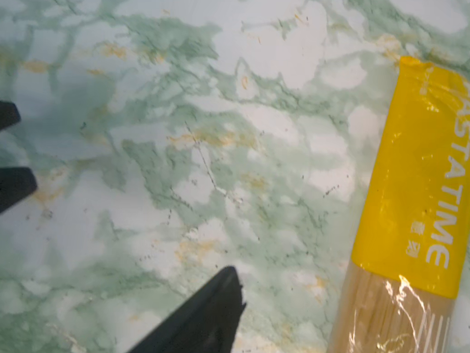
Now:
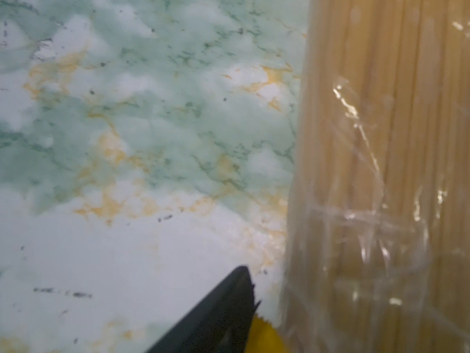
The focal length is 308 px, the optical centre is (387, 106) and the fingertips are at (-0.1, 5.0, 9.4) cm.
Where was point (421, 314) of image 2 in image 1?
out of view
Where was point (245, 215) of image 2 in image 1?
out of view
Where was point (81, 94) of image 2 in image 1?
[210, 265]
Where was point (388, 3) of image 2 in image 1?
[384, 292]
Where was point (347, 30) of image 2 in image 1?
[364, 299]
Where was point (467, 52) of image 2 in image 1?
[409, 327]
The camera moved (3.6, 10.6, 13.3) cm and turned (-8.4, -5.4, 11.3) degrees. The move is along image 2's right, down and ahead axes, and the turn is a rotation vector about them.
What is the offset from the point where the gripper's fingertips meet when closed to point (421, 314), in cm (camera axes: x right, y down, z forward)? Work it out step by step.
Same point in image 1: out of view, so can't triangulate
Estimated depth ≈ 6.8 cm
Right of the camera ≈ 0.7 cm
Down from the camera ≈ 4.4 cm
Offset = (right, down, depth) − fingertips = (0.7, 4.4, 6.8) − (-0.1, 5.0, 9.4) = (0.8, -0.6, -2.6) cm
Between the fingers? maybe
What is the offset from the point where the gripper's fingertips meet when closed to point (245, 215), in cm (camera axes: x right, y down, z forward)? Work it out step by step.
Same point in image 1: out of view, so can't triangulate
Estimated depth ≈ 11.3 cm
Right of the camera ≈ -5.3 cm
Down from the camera ≈ 3.8 cm
Offset = (right, down, depth) − fingertips = (-5.3, 3.8, 11.3) − (-0.1, 5.0, 9.4) = (-5.2, -1.2, 1.9) cm
Between the fingers? no
